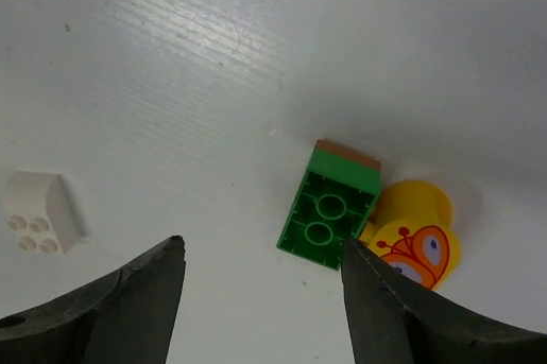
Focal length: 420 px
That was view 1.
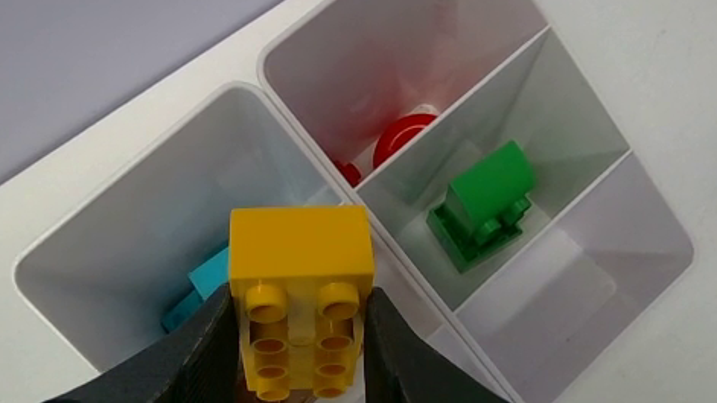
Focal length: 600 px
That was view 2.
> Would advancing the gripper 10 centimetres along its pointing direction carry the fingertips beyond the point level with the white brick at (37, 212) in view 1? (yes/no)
yes
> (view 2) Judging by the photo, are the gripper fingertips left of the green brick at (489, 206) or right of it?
left
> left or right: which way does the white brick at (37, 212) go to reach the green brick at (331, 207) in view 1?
right
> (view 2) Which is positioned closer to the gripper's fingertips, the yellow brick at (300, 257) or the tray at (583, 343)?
yellow brick
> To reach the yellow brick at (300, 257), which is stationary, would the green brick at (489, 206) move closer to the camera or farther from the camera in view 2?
closer
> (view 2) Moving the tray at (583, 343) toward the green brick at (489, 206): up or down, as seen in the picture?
up
